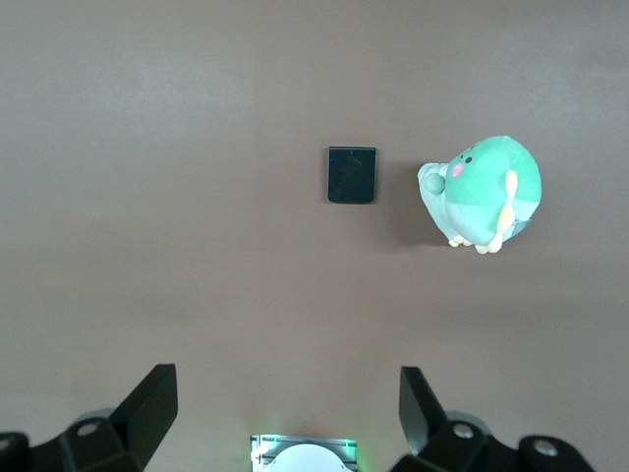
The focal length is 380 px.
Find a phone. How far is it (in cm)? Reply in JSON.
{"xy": [351, 175], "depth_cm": 58.9}
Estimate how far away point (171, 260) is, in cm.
63.8
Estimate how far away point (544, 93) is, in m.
0.550
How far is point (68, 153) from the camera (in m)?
0.609
